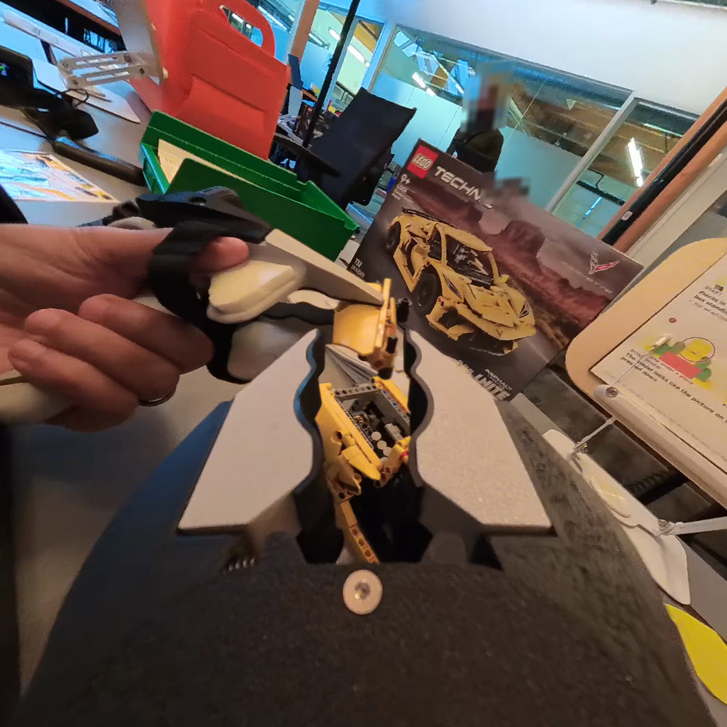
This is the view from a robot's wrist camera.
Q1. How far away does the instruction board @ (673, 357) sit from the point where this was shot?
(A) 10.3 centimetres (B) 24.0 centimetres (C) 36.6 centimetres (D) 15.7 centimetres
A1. (C) 36.6 centimetres

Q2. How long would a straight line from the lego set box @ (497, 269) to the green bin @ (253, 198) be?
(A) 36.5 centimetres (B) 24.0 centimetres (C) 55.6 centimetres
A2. (A) 36.5 centimetres

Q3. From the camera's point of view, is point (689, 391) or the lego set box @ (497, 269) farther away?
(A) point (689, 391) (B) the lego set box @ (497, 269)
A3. (B) the lego set box @ (497, 269)

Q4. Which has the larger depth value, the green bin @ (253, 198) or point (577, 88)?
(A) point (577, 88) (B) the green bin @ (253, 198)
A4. (A) point (577, 88)

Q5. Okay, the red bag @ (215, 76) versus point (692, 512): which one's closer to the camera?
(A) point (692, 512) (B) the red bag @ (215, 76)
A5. (B) the red bag @ (215, 76)

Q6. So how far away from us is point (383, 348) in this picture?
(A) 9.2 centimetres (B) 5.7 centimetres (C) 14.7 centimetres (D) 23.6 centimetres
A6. (C) 14.7 centimetres

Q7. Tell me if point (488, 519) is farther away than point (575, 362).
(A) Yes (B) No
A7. (B) No

